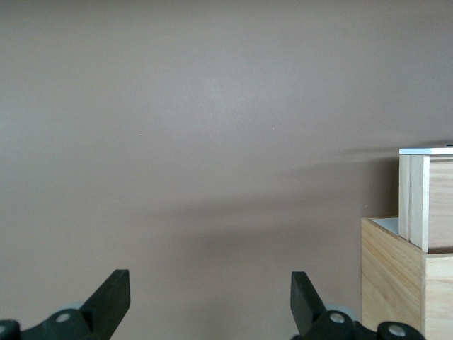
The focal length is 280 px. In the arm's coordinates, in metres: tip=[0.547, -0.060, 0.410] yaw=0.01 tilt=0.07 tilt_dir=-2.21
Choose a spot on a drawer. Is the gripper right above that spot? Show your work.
Drawer: pixel (425, 198)
Spot straight below the gripper: (232, 174)
Gap right in the image ~ 0.289 m
Gap up in the image ~ -0.016 m
Image right, in the arm's axes = (cos(yaw), sin(yaw)) = (cos(0.01), sin(0.01)) = (1.000, 0.010)
Image up, in the arm's axes = (-sin(yaw), cos(yaw)) = (-0.010, 1.000)
Move = gap right * image right + gap up * image up = 0.289 * (1.000, 0.010) + (-0.016) * (-0.010, 1.000) = (0.289, -0.013) m
Goal = tip + move = (0.547, -0.060) + (0.289, -0.013) = (0.836, -0.073) m
Length of the move = sqrt(0.289**2 + (-0.013)**2) = 0.289 m
Lined up (within 0.02 m)? 0.289 >= 0.02, so no
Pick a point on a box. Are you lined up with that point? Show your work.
Box: pixel (399, 273)
Spot straight below the gripper: (232, 174)
Gap right in the image ~ 0.275 m
Gap up in the image ~ -0.146 m
Image right, in the arm's axes = (cos(yaw), sin(yaw)) = (cos(0.01), sin(0.01)) = (1.000, 0.010)
Image up, in the arm's axes = (-sin(yaw), cos(yaw)) = (-0.010, 1.000)
Move = gap right * image right + gap up * image up = 0.275 * (1.000, 0.010) + (-0.146) * (-0.010, 1.000) = (0.276, -0.143) m
Goal = tip + move = (0.547, -0.060) + (0.276, -0.143) = (0.823, -0.203) m
Length of the move = sqrt(0.276**2 + (-0.143)**2) = 0.311 m
Lined up (within 0.02 m)? 0.311 >= 0.02, so no
